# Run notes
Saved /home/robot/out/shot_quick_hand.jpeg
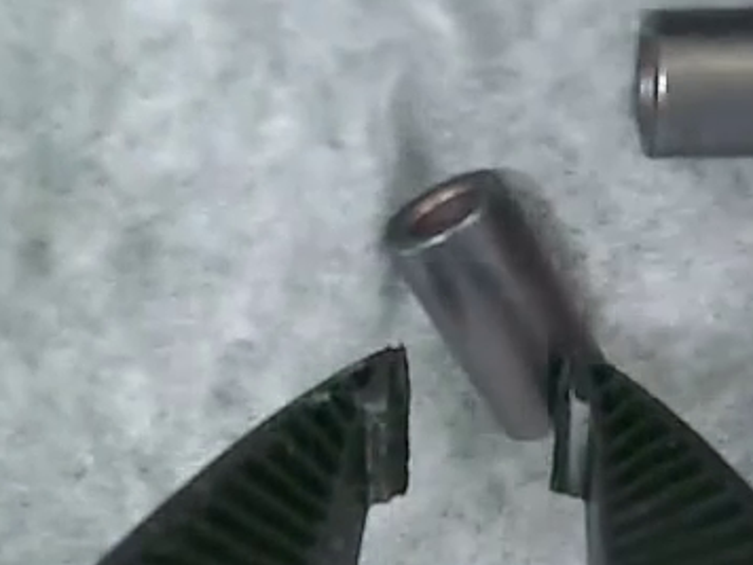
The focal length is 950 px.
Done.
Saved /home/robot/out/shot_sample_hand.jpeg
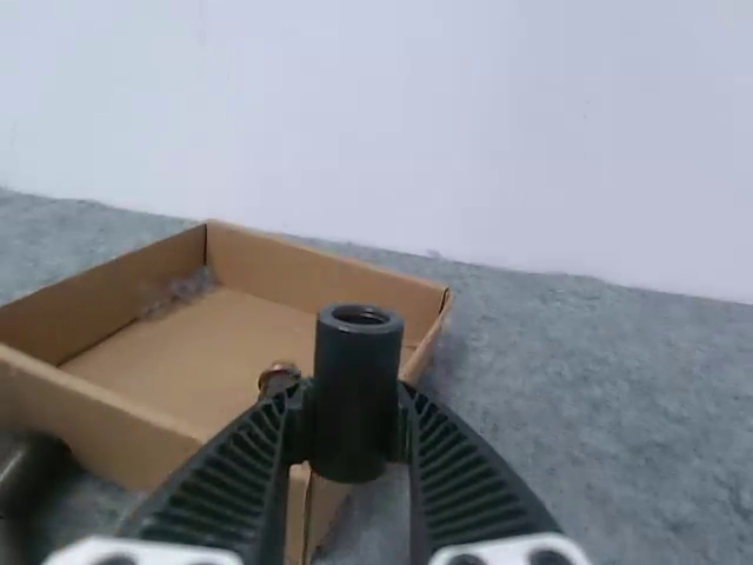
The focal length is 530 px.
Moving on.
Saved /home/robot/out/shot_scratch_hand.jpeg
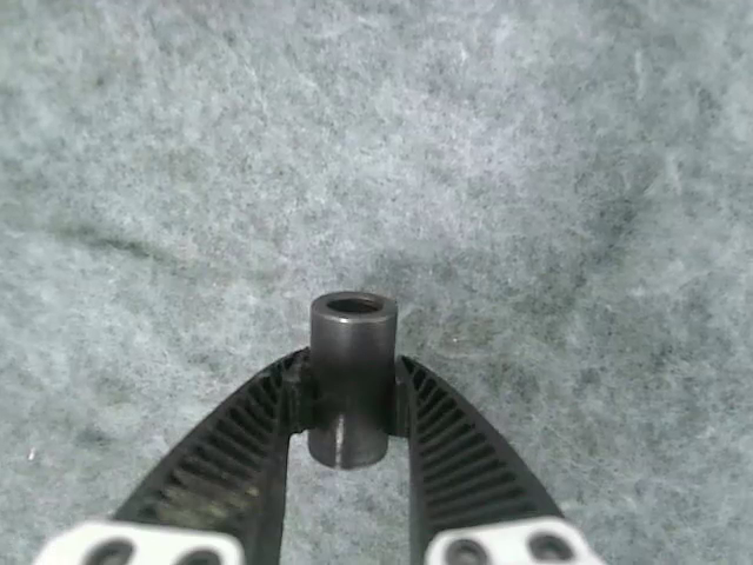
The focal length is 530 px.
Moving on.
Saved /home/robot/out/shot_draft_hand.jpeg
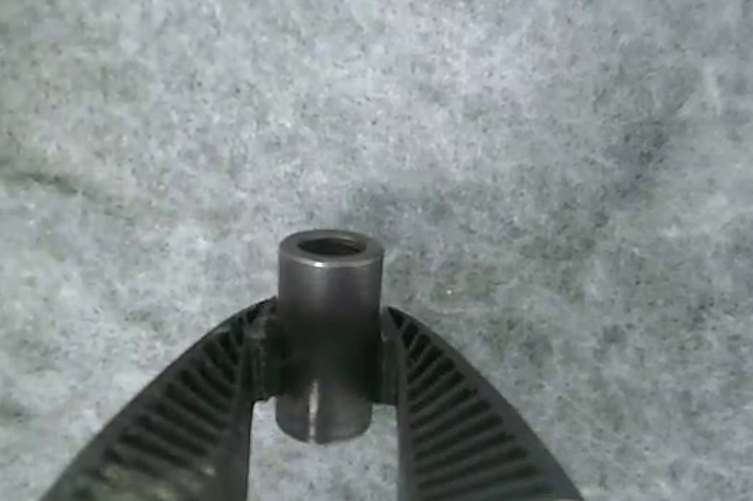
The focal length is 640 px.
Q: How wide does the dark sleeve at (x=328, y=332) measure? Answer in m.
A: Just about 0.018 m.
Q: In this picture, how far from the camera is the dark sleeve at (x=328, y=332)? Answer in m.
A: 0.116 m or so.
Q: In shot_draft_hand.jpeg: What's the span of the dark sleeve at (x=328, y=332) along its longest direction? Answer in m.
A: Roughly 0.040 m.
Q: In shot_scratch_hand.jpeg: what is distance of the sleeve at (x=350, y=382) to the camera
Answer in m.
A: I'd estimate 0.116 m.
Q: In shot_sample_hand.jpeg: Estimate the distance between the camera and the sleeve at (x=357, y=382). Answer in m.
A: The camera is 0.113 m from the sleeve at (x=357, y=382).
